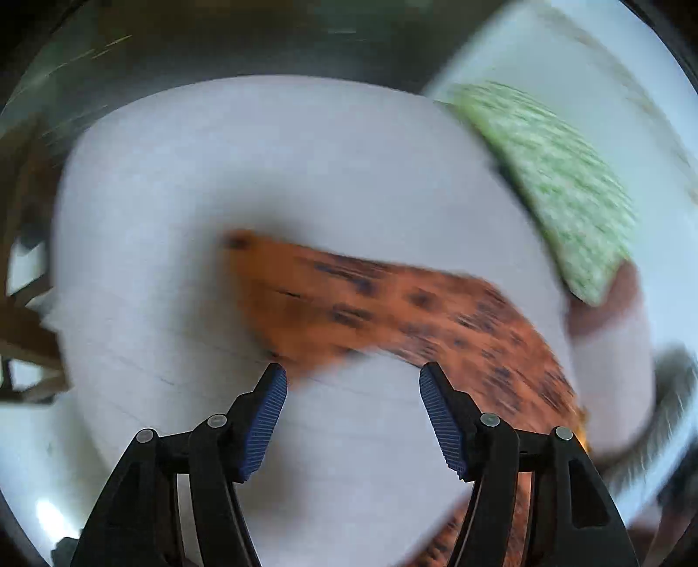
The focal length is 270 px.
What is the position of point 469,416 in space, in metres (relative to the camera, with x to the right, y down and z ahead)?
(0.039, 0.041, 0.075)

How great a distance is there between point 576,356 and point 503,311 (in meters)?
0.357

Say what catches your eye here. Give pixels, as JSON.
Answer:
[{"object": "blurred sleeve", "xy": [375, 305]}]

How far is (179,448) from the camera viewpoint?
5.9 cm

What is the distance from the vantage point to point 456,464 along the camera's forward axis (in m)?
0.065

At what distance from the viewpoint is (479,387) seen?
0.283m

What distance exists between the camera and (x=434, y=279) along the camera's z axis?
292mm

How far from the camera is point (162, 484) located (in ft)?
0.149

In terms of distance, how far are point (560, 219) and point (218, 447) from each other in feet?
2.001

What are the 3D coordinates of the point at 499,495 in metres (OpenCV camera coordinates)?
(0.033, 0.046, 0.040)

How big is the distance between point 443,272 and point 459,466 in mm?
272

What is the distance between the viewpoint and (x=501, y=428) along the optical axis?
2.49 inches

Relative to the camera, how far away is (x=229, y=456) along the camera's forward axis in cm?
5.9

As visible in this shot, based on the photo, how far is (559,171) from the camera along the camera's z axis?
0.411 meters
